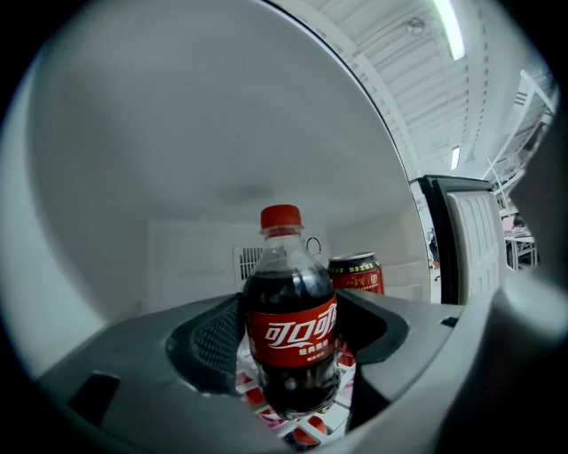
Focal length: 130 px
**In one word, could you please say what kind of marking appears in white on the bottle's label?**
Writing

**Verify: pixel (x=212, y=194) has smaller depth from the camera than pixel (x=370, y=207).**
yes

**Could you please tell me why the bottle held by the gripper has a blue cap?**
The bottle's cap is actually red, not blue.

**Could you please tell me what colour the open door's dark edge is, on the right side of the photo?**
Black

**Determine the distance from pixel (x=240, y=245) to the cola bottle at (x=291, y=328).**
15.4 cm

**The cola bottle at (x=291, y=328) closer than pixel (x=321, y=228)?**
yes

